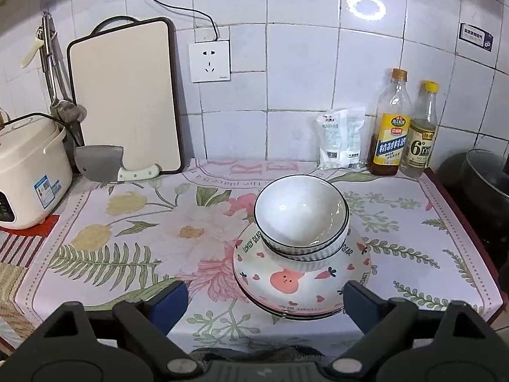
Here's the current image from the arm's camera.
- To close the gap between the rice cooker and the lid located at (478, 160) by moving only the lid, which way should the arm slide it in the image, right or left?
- left
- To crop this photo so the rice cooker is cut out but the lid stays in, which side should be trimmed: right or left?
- left
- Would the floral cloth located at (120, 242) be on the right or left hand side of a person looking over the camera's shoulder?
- left
